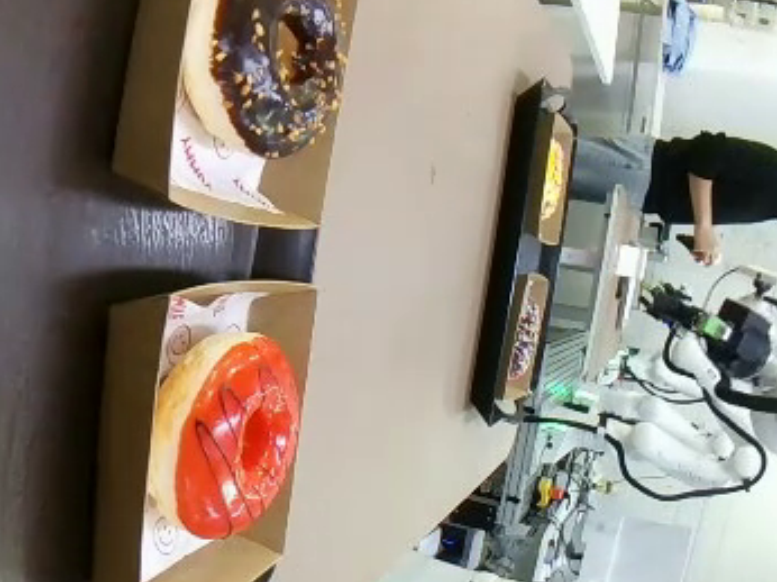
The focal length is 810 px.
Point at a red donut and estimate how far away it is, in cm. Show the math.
Pixel: (225, 412)
Edge pixels: (216, 539), (232, 332)
Span in the image = √((232 - 216)² + (539 - 332)²) = 208 px
Actual span ≈ 9.0 cm
Depth = focal length · actual span / span in the image = 810 · 9.0 / 208 = 35.0 cm
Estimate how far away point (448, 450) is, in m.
0.832
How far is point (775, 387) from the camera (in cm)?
107.8
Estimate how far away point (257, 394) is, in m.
0.348
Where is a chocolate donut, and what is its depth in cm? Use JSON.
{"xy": [261, 41], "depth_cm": 28.7}
